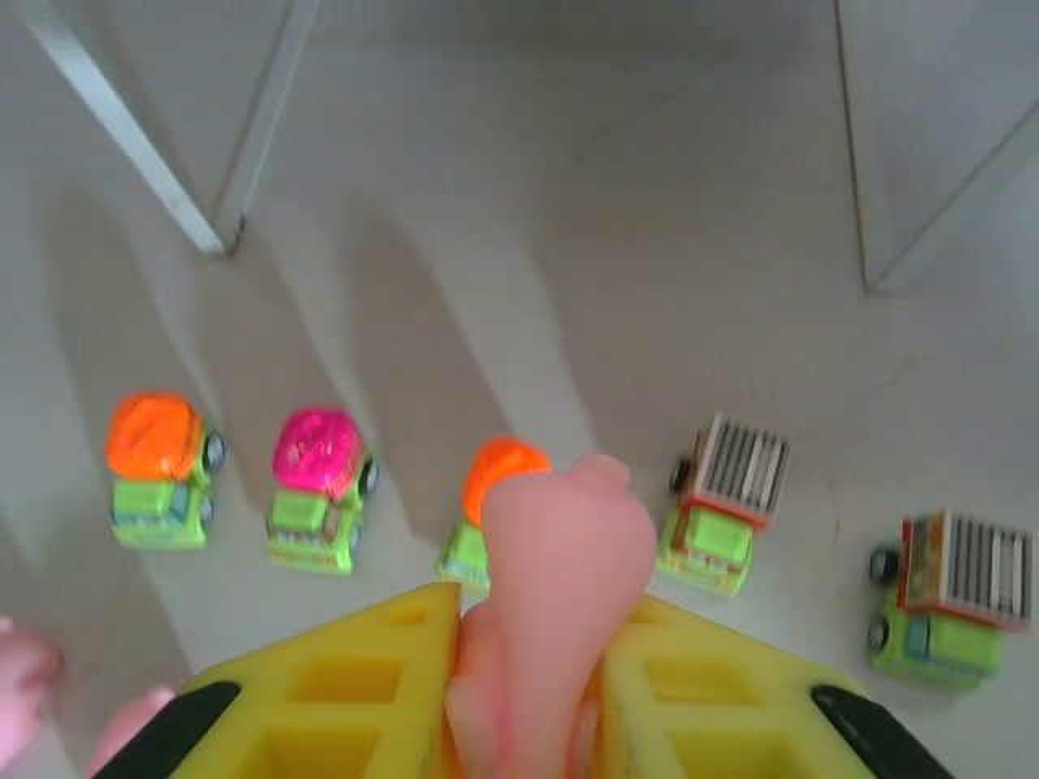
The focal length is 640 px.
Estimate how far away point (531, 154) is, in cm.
29.5
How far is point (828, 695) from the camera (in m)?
0.06
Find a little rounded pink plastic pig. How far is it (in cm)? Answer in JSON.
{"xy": [30, 661], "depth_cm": 20.2}
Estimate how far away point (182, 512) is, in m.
0.22
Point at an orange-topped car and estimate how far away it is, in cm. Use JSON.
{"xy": [164, 453], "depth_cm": 20.9}
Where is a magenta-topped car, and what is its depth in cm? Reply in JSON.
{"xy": [327, 471], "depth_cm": 20.5}
